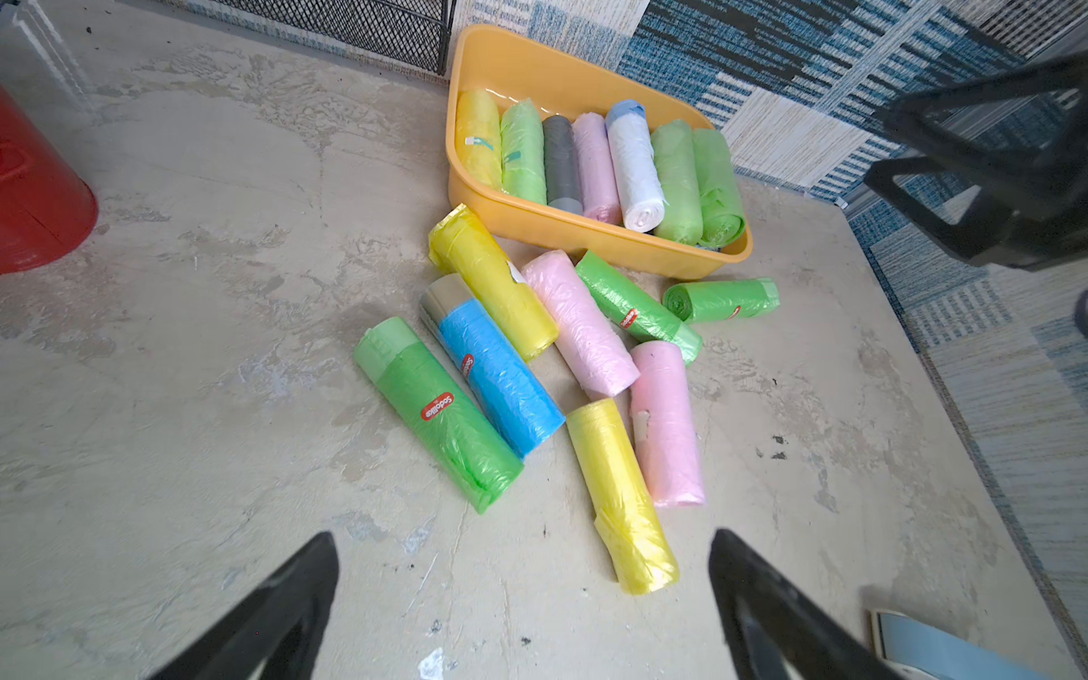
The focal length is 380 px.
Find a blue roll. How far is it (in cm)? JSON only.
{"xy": [501, 382], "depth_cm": 28.8}
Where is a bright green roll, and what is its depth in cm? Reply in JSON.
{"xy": [434, 411], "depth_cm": 26.5}
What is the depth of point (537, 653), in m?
0.260
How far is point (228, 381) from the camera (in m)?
0.263
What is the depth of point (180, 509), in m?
0.229
